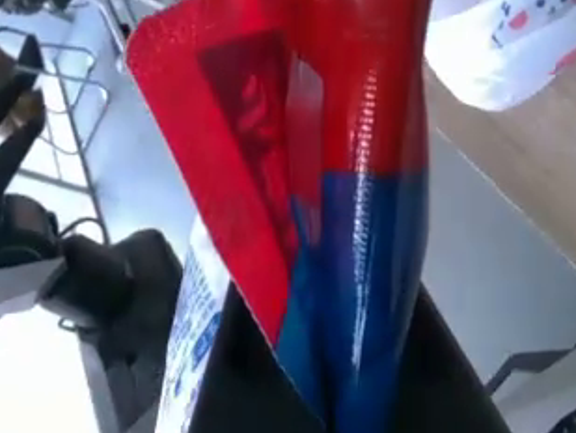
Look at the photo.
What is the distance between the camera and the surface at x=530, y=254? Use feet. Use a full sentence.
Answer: The surface at x=530, y=254 appears at a camera distance of 4.2ft.
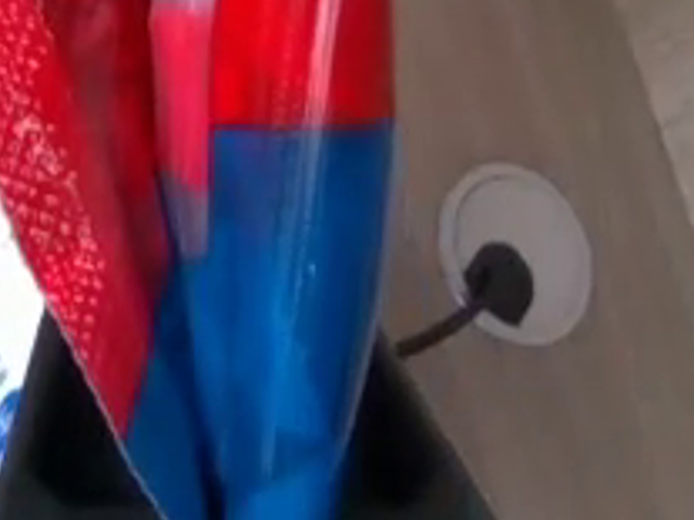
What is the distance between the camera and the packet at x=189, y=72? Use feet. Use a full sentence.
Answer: The packet at x=189, y=72 appears at a camera distance of 0.2ft.
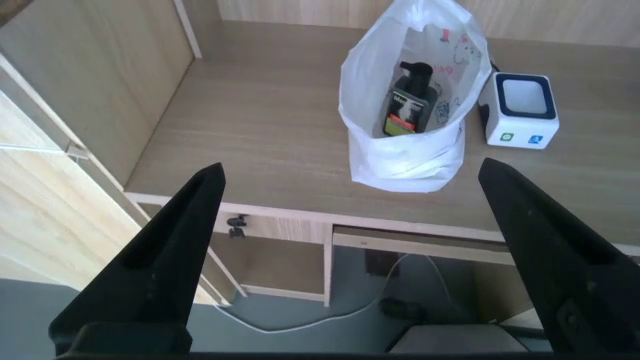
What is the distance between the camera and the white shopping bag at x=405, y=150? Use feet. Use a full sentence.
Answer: The white shopping bag at x=405, y=150 appears at a camera distance of 1.4ft.
